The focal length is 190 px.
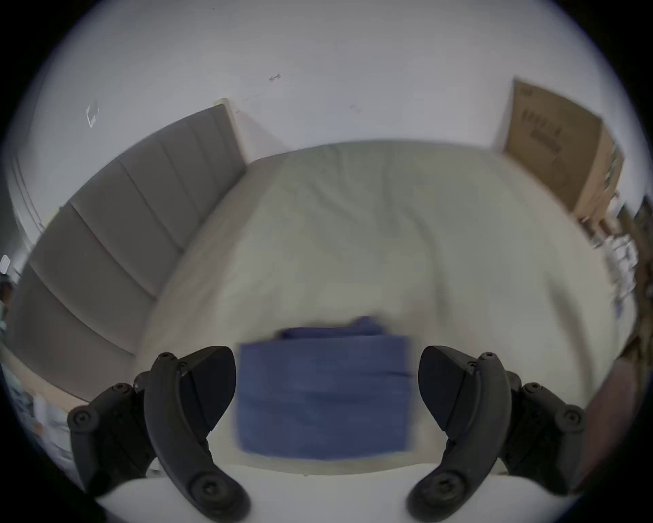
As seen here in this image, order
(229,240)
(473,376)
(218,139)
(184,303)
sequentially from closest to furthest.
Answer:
(473,376), (184,303), (229,240), (218,139)

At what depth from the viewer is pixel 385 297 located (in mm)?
317

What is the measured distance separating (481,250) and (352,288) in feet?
1.053

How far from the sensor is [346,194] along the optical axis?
543 millimetres

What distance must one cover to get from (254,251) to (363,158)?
603 mm

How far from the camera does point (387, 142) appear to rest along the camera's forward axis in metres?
0.828

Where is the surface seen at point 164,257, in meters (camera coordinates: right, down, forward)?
(-0.459, -0.014, 0.420)

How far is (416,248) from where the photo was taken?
0.379 m

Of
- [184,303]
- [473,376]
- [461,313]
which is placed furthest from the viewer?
[184,303]

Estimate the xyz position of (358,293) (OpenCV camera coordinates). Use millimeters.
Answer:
(55, 54, 329)

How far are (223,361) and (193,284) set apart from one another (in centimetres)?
39.9

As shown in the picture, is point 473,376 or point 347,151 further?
point 347,151

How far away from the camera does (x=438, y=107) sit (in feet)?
2.093

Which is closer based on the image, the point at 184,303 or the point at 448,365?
the point at 448,365

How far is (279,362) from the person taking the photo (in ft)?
0.741

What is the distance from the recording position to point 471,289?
0.300 meters

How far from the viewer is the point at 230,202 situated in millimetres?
627

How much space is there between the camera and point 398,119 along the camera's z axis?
72.8 cm

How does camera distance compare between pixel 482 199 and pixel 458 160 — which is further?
pixel 458 160

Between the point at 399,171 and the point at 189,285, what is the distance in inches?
29.06

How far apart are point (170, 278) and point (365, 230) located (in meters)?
0.524

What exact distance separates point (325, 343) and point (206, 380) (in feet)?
0.604

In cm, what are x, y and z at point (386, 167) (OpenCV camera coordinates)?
(22.3, -35.7, 65.0)
